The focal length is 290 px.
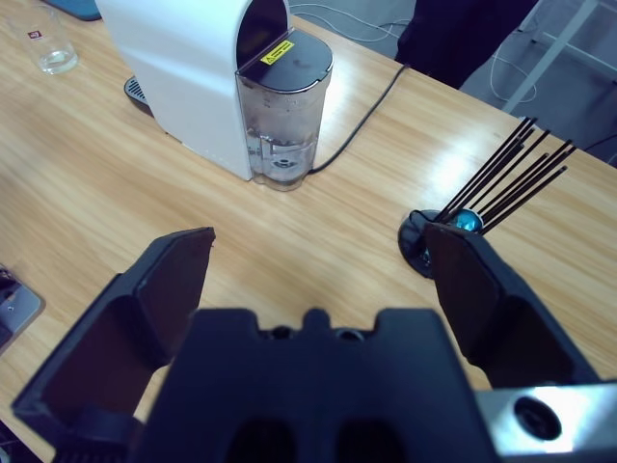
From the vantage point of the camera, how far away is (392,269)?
1.271ft

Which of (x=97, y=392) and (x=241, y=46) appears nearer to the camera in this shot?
(x=97, y=392)

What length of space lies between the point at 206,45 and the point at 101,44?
1.439 feet

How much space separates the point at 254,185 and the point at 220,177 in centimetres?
5.2

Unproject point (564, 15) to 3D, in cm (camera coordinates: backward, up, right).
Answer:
(-191.4, 161.9, 175.8)

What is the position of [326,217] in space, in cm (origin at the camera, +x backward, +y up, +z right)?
(-41.3, 3.9, 1.5)

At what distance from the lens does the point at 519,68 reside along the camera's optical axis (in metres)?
1.90

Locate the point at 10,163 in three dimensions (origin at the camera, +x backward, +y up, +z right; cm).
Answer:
(-39.8, 11.7, -44.3)

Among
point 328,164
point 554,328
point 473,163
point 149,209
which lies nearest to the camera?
point 554,328

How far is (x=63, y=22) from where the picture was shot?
21.48 inches

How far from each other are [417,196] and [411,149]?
9.7cm

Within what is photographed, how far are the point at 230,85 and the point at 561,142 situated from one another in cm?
59.9

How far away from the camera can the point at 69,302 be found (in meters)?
0.33

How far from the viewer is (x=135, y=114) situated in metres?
0.46

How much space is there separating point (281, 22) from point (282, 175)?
0.547 feet

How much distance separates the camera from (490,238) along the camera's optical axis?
1.391 feet

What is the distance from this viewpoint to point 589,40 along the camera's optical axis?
1.86 m

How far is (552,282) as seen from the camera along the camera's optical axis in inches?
15.86

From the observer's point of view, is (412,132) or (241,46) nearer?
(241,46)

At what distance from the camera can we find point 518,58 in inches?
78.26

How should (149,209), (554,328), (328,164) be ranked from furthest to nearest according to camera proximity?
(328,164) → (149,209) → (554,328)

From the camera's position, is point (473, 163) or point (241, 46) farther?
point (473, 163)

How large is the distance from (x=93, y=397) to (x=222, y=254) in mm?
317
